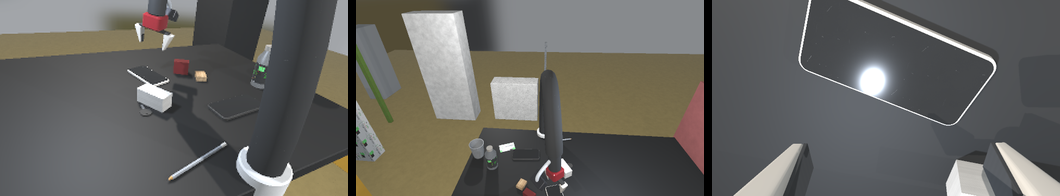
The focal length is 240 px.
Taking the phone located at (892, 59) as the closer one, how much farther is the spot at pixel (960, 190)? 3.0 centimeters.
What's the z-distance of the spot at pixel (772, 7) from the camera? 17.6 centimeters.
The spot at pixel (980, 155) to the phone located at (892, 59), how far? 13.2 centimeters.
Is the spot at pixel (1033, 118) more distant from the camera than 10 centimeters? (Y/N) Y.
depth of the spot at pixel (904, 75) 18.4 centimeters.
How much distance separates the camera from the spot at pixel (980, 155)? 23.0 centimeters.
distance the spot at pixel (960, 190) and the spot at pixel (926, 113) 7.5 centimeters.
